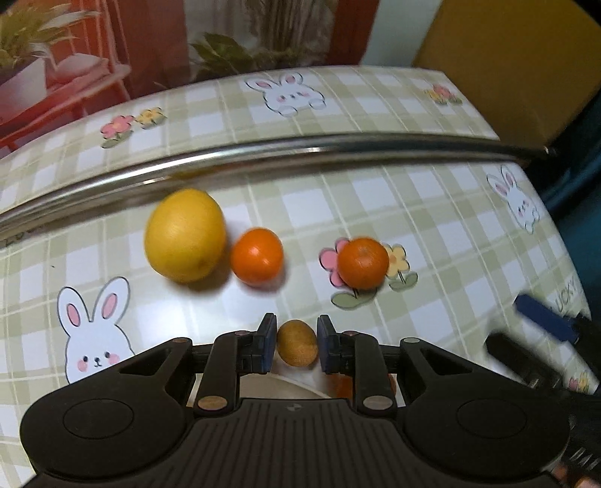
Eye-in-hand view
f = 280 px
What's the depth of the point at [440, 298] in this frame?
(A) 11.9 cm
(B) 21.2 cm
B
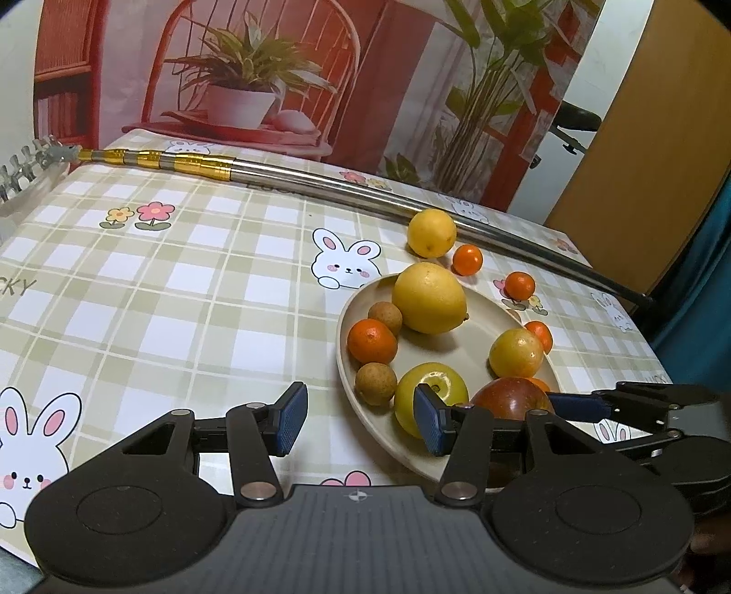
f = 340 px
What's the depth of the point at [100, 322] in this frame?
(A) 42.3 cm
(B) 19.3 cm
B
